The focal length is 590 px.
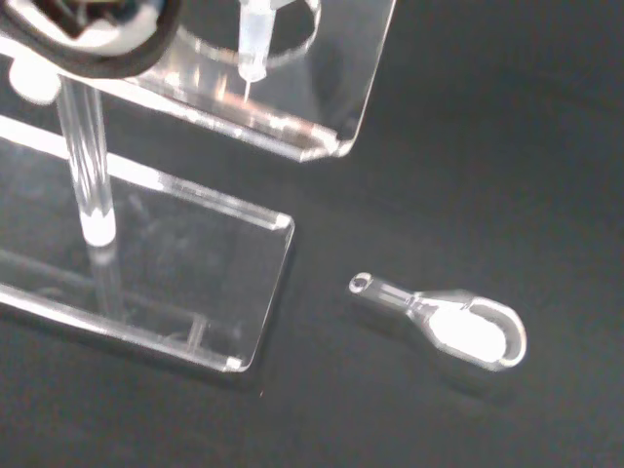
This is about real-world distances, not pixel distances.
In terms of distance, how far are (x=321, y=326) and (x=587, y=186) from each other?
233 millimetres

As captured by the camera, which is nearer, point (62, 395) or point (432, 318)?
point (62, 395)

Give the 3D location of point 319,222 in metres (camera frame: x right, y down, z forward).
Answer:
(0.003, -0.008, 0.367)

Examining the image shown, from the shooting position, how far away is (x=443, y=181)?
1.327ft

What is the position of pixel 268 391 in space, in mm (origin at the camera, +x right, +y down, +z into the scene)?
(-24, 82, 313)

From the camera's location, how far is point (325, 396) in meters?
0.319

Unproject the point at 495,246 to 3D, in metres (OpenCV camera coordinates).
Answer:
(0.118, 0.007, 0.390)

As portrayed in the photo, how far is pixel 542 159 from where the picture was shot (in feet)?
1.429

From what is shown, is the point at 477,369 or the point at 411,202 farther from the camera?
the point at 411,202

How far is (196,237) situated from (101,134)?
0.105 metres

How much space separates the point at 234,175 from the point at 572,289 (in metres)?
0.230

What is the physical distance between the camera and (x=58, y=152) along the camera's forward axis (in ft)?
1.132

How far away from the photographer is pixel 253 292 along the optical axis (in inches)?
13.19

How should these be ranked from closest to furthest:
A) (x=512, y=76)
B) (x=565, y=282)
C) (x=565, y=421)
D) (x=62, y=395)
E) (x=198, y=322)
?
1. (x=62, y=395)
2. (x=198, y=322)
3. (x=565, y=421)
4. (x=565, y=282)
5. (x=512, y=76)

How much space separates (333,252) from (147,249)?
108mm

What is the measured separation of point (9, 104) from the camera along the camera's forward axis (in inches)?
13.90

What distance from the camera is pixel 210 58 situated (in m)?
0.166

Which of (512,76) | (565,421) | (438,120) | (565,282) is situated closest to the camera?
(565,421)

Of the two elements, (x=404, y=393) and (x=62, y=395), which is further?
(x=404, y=393)

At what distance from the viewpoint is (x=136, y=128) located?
1.204 feet

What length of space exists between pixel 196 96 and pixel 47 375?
19.3 cm

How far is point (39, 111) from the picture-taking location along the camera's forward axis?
356mm

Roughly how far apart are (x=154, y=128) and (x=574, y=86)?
1.082 feet
